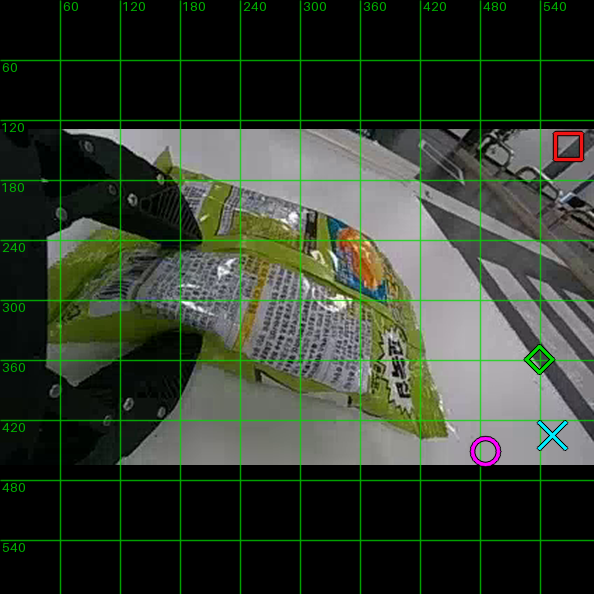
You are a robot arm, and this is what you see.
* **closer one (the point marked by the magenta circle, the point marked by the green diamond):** the point marked by the magenta circle
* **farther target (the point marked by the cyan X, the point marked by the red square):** the point marked by the red square
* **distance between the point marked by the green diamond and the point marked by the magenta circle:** 2631 millimetres
